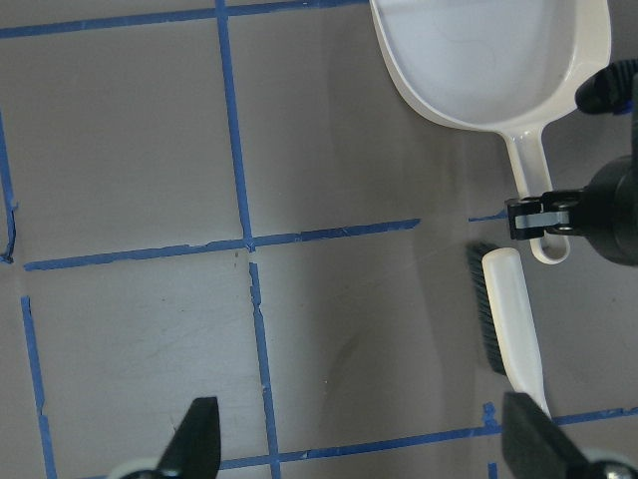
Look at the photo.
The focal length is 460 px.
From the lens, the spot at (42, 240) is about 48 cm away.
The camera sees the spot at (332, 26) at a depth of 48 cm.
From where the picture was taken, the spot at (327, 213) is about 49 cm away.
Measured in 3D, the distance from the spot at (327, 213) to the spot at (144, 299) is 22 cm.
Of the spot at (144, 299) and the spot at (565, 213), the more remote from the camera is the spot at (144, 299).
Along the camera's viewing axis, the spot at (413, 121) is 49 cm out.
The spot at (42, 240) lies at a distance from the spot at (332, 26) of about 38 cm.
